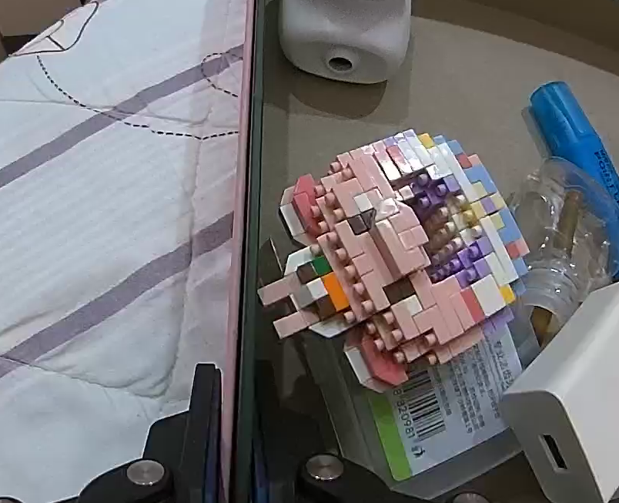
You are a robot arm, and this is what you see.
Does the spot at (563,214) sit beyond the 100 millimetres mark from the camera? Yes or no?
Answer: yes
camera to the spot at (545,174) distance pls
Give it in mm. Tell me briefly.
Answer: Along the camera's viewing axis, the spot at (545,174) is 158 millimetres out.
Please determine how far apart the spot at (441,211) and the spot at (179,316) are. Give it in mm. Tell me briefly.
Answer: The estimated distance from the spot at (179,316) to the spot at (441,211) is 83 millimetres.
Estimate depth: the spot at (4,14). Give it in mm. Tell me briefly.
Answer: In camera coordinates, the spot at (4,14) has a depth of 827 millimetres.
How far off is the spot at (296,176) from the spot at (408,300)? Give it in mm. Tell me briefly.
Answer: The Euclidean distance from the spot at (408,300) to the spot at (296,176) measures 78 millimetres.
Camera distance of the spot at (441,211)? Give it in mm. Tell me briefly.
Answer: The distance between the lens and the spot at (441,211) is 99 millimetres.
